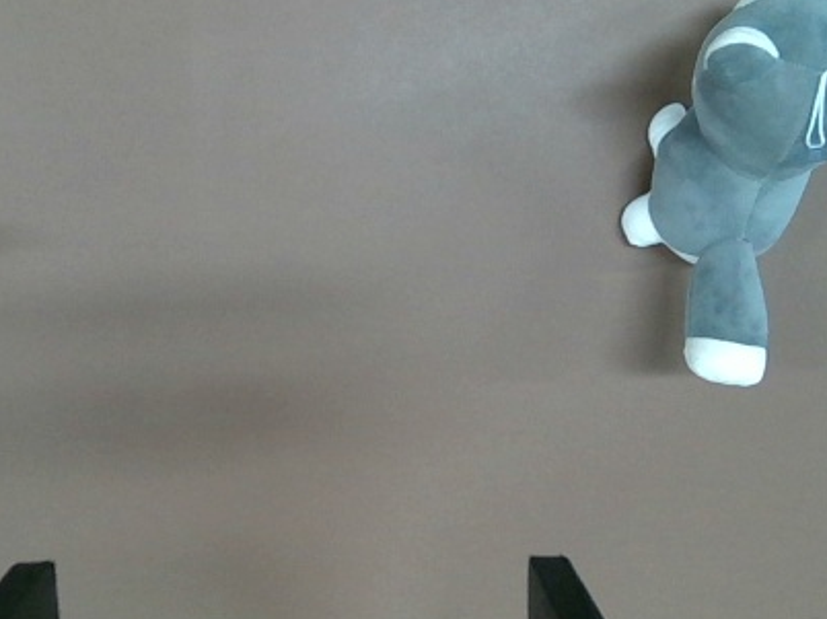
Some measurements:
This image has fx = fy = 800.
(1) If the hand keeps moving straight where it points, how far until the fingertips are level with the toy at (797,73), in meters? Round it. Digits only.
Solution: 0.32
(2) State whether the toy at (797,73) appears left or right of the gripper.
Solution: right
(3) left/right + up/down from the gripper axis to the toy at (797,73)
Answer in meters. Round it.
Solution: right by 0.28 / up by 0.15
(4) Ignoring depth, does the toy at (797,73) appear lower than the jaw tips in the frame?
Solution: no
